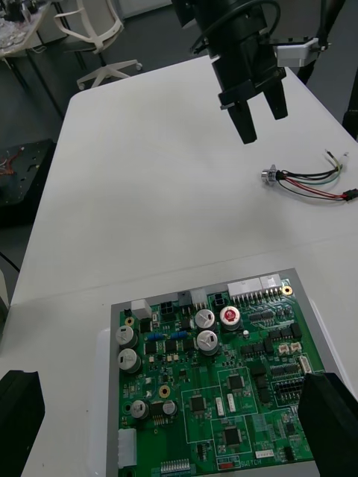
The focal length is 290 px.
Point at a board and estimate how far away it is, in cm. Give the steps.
Pixel: (247, 401)
Edge pixels: (119, 392), (322, 365)
Apparent span = sqrt((322 - 119)**2 + (392 - 365)**2) = 205 px
Physical span ~ 17.2 cm
Depth = focal length * physical span / apparent span = 290 * 17.2 / 205 = 24.3 cm
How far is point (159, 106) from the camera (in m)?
0.894
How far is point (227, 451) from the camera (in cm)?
21.4
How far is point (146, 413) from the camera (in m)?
0.236
